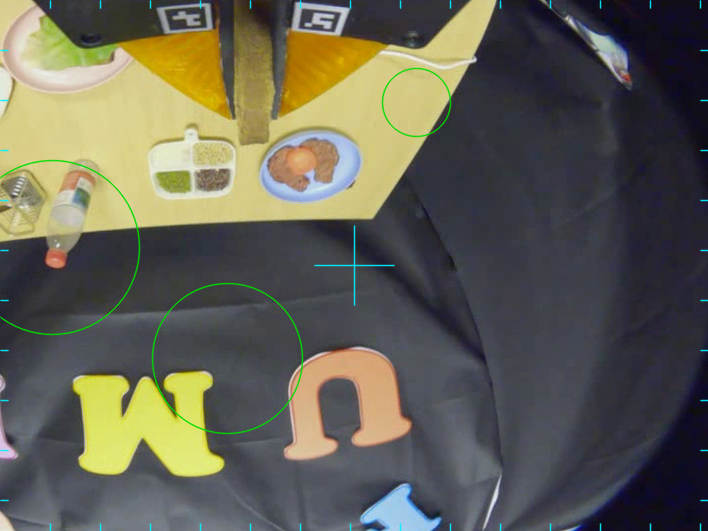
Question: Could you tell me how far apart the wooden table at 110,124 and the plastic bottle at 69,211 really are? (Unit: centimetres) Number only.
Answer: 18.0

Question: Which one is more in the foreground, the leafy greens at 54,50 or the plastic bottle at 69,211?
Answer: leafy greens

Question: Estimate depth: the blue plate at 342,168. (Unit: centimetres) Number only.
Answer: 62.1

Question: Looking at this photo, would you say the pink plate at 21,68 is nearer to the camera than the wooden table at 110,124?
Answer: yes

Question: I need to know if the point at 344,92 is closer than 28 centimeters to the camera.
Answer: no

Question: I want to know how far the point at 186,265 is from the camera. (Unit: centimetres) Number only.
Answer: 72.7

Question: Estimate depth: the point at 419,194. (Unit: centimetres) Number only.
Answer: 101.7

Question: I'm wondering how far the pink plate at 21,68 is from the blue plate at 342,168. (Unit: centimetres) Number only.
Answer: 61.1

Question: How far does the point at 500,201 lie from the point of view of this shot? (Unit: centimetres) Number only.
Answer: 78.7

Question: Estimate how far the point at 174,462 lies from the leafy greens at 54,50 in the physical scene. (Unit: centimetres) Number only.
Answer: 93.0

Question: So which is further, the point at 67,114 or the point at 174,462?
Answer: point at 174,462

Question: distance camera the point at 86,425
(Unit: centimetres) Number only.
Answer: 45.7

